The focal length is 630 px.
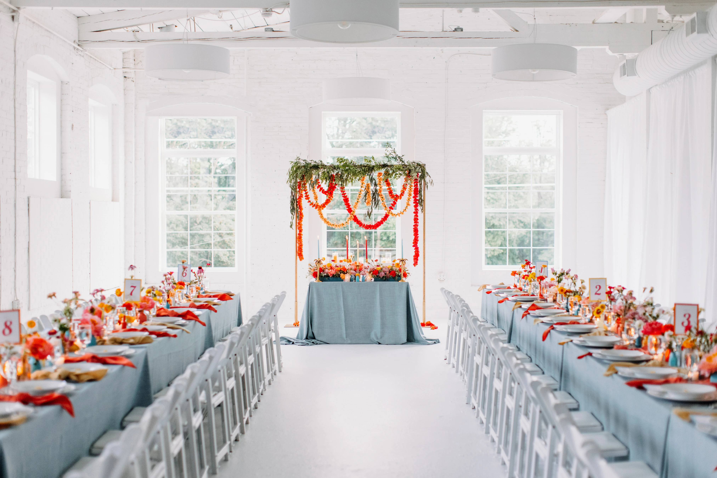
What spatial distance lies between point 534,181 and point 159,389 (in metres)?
7.97

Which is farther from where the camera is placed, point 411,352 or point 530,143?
point 530,143

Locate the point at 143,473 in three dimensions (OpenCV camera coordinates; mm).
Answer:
(-978, 1069, 2889)

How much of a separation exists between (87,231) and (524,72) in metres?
6.27

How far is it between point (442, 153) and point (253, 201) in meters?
3.23

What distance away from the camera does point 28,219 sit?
7.40m

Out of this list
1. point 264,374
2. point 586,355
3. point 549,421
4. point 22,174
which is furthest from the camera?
point 22,174

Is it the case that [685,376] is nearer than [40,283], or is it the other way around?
[685,376]

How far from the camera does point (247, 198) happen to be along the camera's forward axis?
10.7 metres

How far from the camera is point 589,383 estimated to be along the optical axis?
3850 mm

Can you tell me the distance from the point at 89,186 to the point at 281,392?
5.19 m

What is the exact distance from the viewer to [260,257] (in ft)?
34.8

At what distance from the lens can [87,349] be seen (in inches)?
158

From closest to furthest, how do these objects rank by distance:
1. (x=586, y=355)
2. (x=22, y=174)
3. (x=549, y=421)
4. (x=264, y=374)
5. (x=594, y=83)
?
1. (x=549, y=421)
2. (x=586, y=355)
3. (x=264, y=374)
4. (x=22, y=174)
5. (x=594, y=83)

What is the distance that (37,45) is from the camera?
7664 millimetres

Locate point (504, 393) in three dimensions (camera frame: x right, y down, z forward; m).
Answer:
(1.01, 1.07, 4.40)

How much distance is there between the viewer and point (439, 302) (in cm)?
1062

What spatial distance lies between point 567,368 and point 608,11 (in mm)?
7382

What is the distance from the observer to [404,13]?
1043 centimetres

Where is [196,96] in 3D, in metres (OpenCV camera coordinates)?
(-2.70, -2.38, 10.59)

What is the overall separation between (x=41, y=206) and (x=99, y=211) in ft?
5.81

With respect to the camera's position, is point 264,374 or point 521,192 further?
point 521,192

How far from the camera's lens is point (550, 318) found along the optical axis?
17.4 feet
